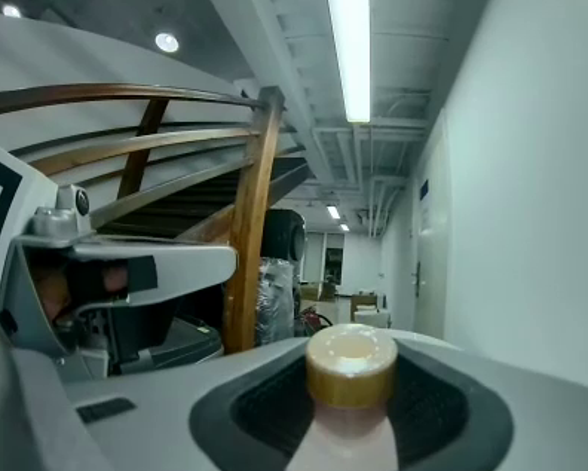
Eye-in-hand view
Q1. I'd like the distance from the camera to the spot at (535, 82). Give it in cm.
A1. 27.8

Q2. I'd like the distance from the camera to the spot at (475, 268). Give it in cm.
A2. 65.7

Q3. I'd like the distance from the camera to the spot at (394, 40). Give it in cm.
A3. 93.6

Q4. I'd like the distance from the camera to the spot at (284, 229). Give it in cm.
A4. 229.9

Q5. I'd like the distance from the camera to the spot at (239, 290). Give it in cm.
A5. 123.7

Q6. I'd like the distance from the camera to the spot at (297, 57). Give it in cm.
A6. 123.3

